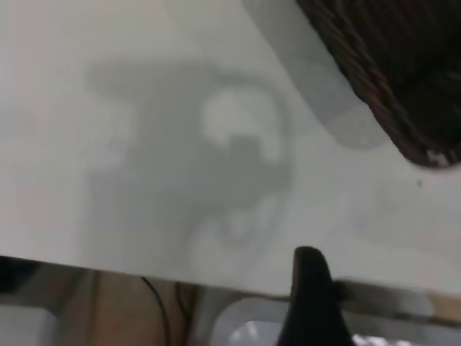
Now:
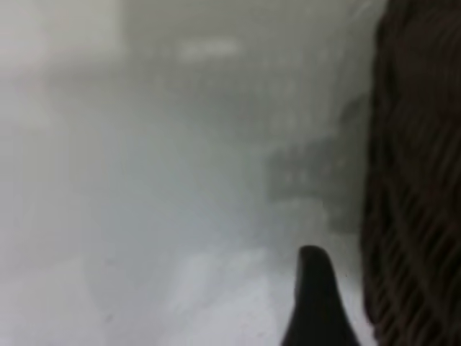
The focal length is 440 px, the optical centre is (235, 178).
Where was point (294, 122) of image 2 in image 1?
out of view
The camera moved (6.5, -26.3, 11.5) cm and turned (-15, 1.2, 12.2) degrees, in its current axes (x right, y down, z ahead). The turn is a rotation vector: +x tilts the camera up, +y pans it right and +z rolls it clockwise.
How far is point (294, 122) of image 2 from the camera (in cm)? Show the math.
Same point in image 1: out of view, so can't triangulate
Depth ≈ 16.9 cm
